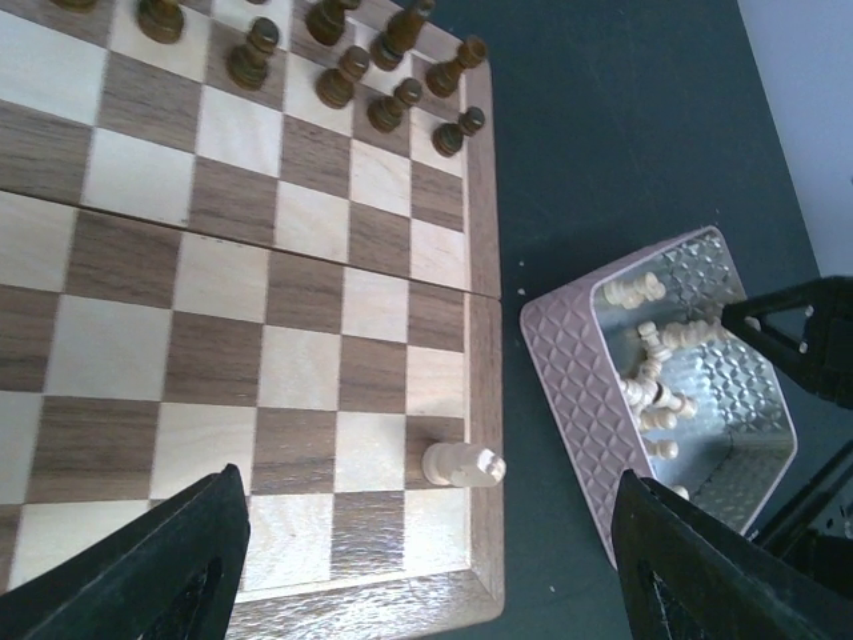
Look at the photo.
how wide would u say the pale pawn at <460, 463> is
1: 1.2 in
2: 0.6 in
-> 2: 0.6 in
From this vantage point, how far off is the pale pawn at <460, 463>?
1: 11.5 in
2: 7.8 in
3: 17.1 in
4: 5.2 in
-> 2: 7.8 in
Between the board at <229, 290> and the pale pawn at <460, 463>, how far is it?
1: 2.4 in
2: 4.1 in
-> 2: 4.1 in
